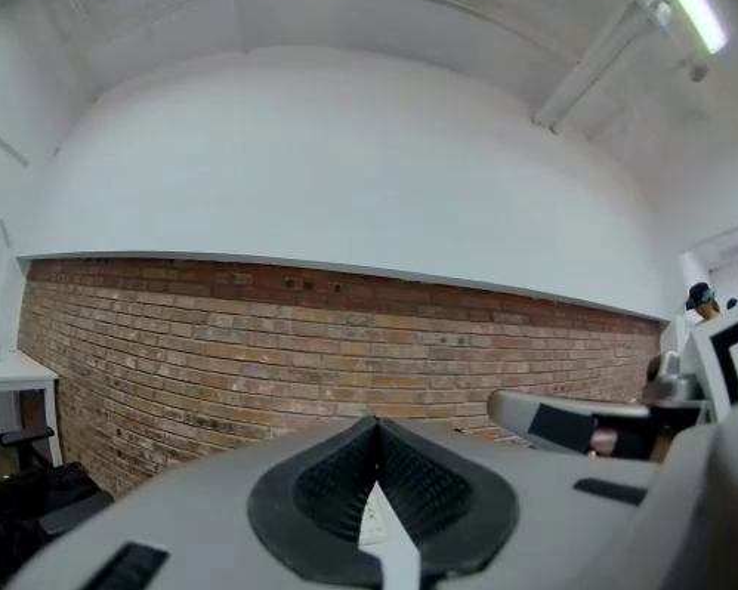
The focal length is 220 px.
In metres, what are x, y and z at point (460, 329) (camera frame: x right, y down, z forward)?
(0.400, 0.147, 0.920)

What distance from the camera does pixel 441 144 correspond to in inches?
38.37

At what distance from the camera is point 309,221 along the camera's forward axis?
790 mm

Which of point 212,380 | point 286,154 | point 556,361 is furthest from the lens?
point 556,361

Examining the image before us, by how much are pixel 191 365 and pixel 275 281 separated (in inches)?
19.48

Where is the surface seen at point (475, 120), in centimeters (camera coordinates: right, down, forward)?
(62.2, -105.2, 107.0)

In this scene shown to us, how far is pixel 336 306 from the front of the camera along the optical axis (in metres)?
0.876

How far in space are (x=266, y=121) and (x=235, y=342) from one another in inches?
40.73

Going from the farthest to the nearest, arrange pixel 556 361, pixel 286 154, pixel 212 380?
pixel 556 361
pixel 286 154
pixel 212 380

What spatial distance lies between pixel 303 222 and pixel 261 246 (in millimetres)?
176

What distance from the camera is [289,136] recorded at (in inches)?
34.67

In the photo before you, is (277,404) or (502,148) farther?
(502,148)

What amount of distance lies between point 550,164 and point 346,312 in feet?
5.140

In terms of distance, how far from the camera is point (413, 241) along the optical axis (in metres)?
0.822

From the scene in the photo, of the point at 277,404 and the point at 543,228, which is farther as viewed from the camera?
the point at 543,228

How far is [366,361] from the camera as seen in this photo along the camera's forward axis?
0.838m

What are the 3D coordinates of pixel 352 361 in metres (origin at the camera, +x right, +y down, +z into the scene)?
(-0.063, 0.256, 0.832)

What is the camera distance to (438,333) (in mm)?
902

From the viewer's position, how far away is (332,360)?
0.824 m

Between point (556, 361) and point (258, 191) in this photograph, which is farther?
point (556, 361)

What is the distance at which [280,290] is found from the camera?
0.863 metres

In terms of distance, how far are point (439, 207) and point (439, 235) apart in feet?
0.446

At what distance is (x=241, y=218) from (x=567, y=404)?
0.959 metres
